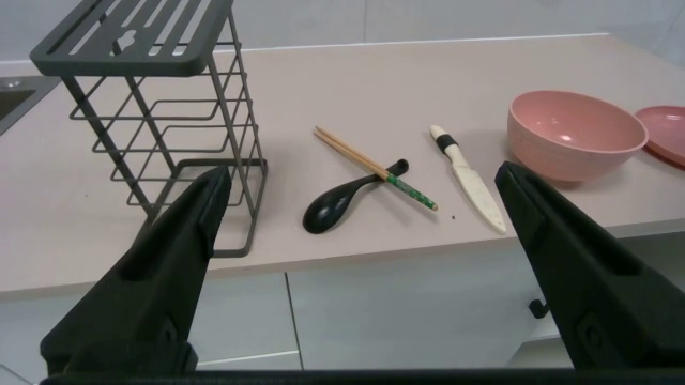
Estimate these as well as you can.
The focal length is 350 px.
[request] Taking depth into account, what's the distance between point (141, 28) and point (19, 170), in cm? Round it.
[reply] Just about 35 centimetres.
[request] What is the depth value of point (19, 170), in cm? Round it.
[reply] Point (19, 170) sits about 46 centimetres away.
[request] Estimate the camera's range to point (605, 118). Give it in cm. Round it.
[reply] 45 centimetres, roughly.
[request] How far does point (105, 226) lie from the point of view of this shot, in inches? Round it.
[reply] Close to 15 inches.
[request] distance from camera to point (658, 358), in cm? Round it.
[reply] Its depth is about 6 centimetres.
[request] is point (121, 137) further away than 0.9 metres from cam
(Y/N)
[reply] N
